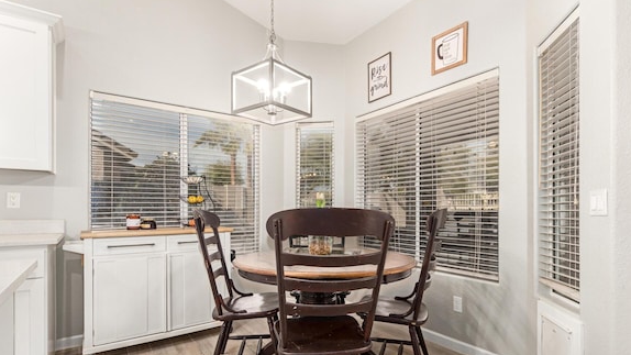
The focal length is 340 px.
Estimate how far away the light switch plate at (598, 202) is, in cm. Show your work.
Opposite edges: (598, 189), (598, 216)
Actual size ≈ 12.0 cm
Size in pixels = 216 - 189 = 27 px
Depth = focal length · actual size / size in pixels = 340 · 12.0 / 27 = 151.1 cm
